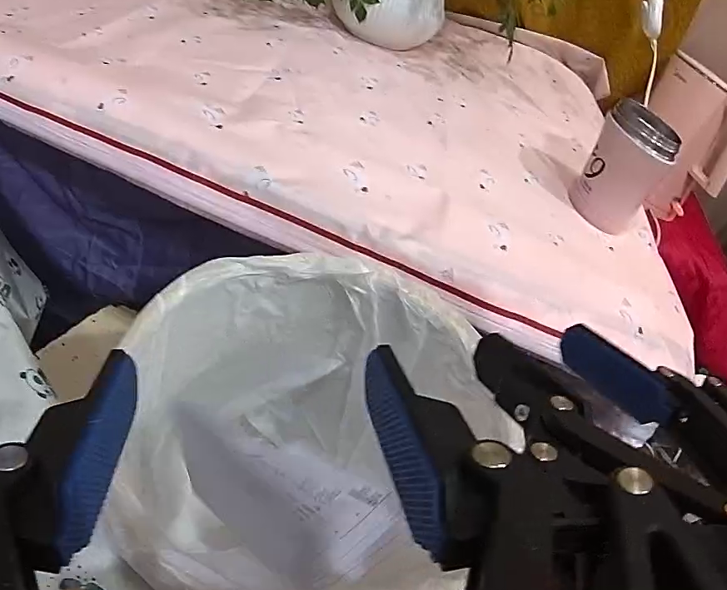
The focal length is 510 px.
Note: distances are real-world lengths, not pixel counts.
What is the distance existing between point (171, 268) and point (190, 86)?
312mm

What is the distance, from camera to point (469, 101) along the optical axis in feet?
1.983

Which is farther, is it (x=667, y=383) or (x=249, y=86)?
(x=249, y=86)

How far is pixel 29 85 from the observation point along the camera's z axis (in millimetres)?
333

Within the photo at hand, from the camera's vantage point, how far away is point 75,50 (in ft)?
1.290

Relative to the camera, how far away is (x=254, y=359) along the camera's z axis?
40.2cm

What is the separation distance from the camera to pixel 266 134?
394 mm

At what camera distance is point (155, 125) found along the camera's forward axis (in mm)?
348

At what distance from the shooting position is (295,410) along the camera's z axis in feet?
1.498

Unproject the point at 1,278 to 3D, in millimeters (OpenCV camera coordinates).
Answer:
(-398, -7, 468)

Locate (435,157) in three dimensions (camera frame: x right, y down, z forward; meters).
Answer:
(0.072, -0.128, 0.477)

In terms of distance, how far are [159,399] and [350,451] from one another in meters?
0.185

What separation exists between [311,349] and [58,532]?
0.343 m

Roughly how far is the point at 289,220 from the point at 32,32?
0.368 metres

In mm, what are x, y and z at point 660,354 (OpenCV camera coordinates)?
(254, 58, 380)

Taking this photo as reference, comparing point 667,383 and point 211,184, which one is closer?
point 667,383

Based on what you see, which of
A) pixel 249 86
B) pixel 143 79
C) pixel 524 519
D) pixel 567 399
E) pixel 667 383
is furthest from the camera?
pixel 249 86

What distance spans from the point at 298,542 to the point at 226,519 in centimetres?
5.8

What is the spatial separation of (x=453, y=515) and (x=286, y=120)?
40.4 centimetres

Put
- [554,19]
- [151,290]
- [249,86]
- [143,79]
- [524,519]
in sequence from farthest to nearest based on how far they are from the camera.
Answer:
1. [554,19]
2. [151,290]
3. [249,86]
4. [143,79]
5. [524,519]

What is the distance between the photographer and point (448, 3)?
82.3 cm

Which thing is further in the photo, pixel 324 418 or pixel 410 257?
pixel 324 418

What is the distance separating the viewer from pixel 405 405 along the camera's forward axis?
0.358 feet
